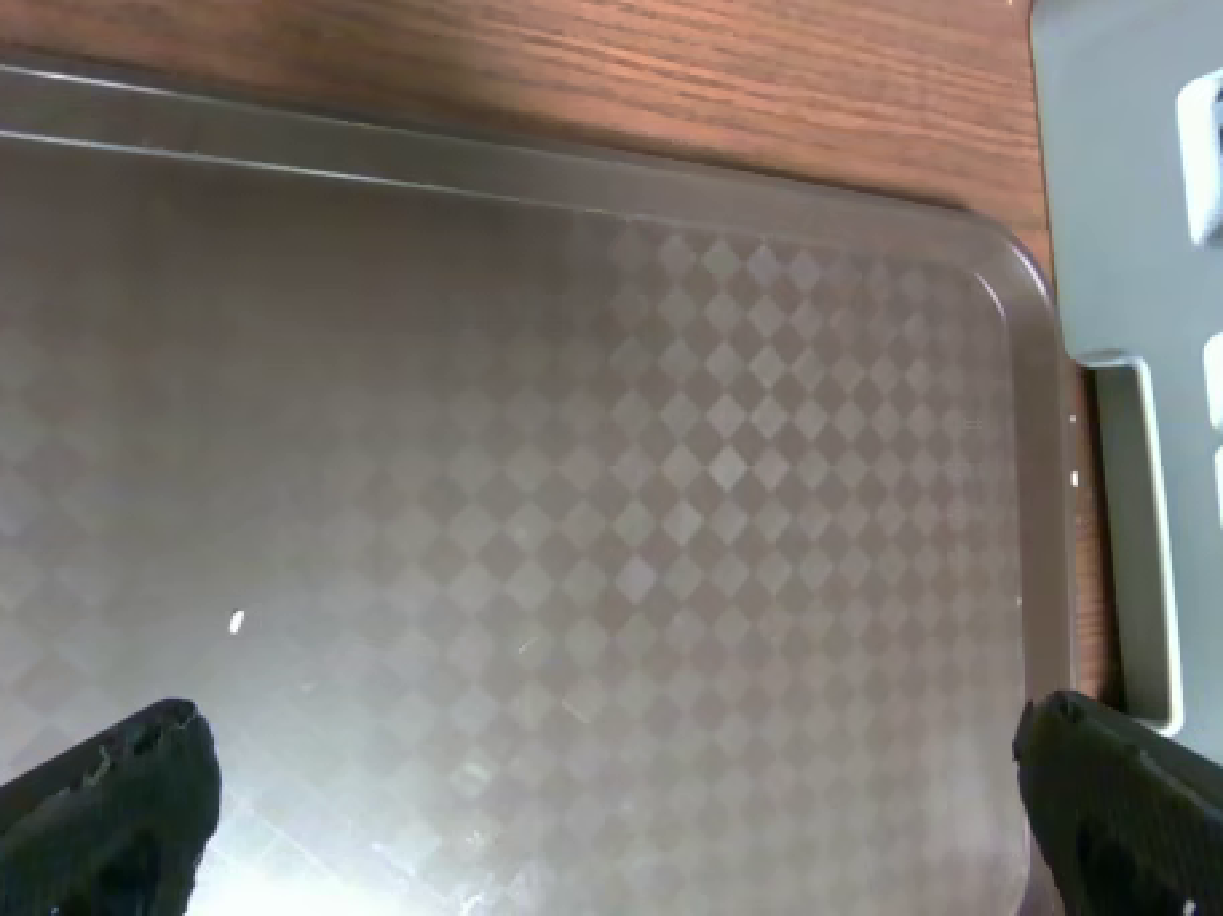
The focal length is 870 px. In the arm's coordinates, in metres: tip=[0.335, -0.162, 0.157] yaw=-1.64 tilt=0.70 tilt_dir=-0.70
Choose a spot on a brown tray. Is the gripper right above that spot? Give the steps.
Brown tray: at (493, 456)
Spot straight below the gripper: (347, 604)
Gap right in the image: about 0.042 m
Gap up in the image: about 0.043 m
Image right, in the arm's axes = (cos(yaw), sin(yaw)) = (cos(-1.64), sin(-1.64)) = (-0.069, -0.998)
Image up, in the arm's axes = (-sin(yaw), cos(yaw)) = (0.998, -0.069)
Move = gap right * image right + gap up * image up = 0.042 * (-0.069, -0.998) + 0.043 * (0.998, -0.069) = (0.040, -0.045) m
New position = tip + move = (0.335, -0.162) + (0.040, -0.045) = (0.375, -0.207) m
Distance to move = sqrt(0.040^2 + (-0.045)^2) = 0.060 m
Lined up (within 0.02 m)? 0.060 >= 0.02, so no
